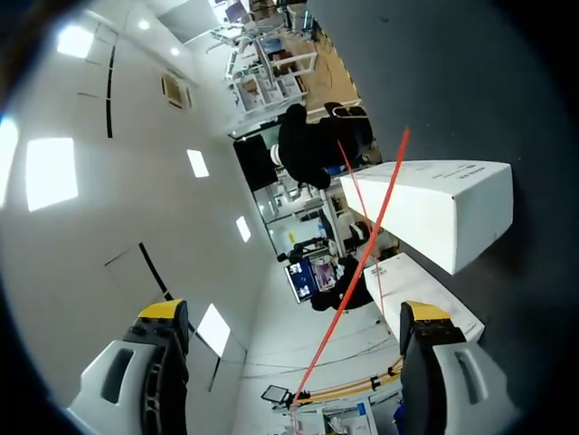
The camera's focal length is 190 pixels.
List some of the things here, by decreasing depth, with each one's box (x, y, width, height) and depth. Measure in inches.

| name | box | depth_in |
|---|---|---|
| computer monitor | [285, 258, 34, 46] | 99.0 |
| white metal frame | [270, 52, 48, 24] | 79.3 |
| white metal frame | [319, 190, 27, 67] | 72.8 |
| black office chair | [324, 102, 51, 47] | 44.8 |
| white cardboard box | [364, 253, 121, 89] | 12.5 |

